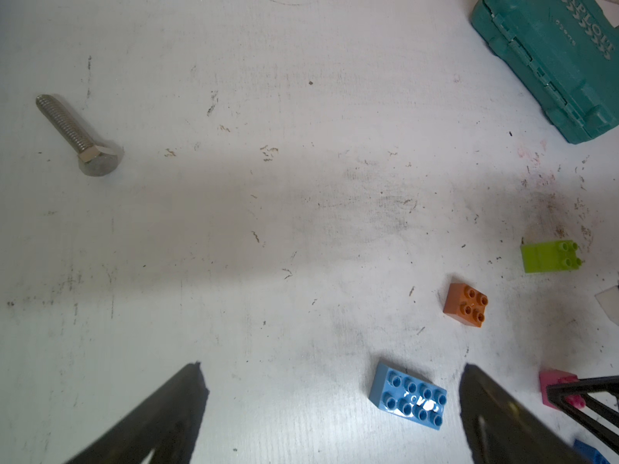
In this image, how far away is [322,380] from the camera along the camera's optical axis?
22.5 centimetres

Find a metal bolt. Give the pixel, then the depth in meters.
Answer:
(78, 136), 0.209 meters

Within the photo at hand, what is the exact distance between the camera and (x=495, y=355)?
263 millimetres

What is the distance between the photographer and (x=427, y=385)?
223 millimetres

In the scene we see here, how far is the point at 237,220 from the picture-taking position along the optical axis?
0.772 ft

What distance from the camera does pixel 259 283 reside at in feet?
0.751

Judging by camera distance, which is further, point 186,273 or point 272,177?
point 272,177

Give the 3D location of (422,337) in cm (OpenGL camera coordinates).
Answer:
(11.4, -9.9, -25.0)

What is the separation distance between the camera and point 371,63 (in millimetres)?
298

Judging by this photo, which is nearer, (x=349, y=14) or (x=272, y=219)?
(x=272, y=219)

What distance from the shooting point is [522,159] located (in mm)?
324

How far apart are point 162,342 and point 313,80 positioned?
0.879 ft

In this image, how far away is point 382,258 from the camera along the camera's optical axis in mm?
257

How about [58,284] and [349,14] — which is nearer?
[58,284]

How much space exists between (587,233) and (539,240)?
0.312 ft

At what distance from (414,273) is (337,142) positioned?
0.152 meters

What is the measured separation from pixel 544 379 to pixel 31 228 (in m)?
0.494

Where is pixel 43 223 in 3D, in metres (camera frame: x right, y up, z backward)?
(-0.195, 0.006, -0.208)
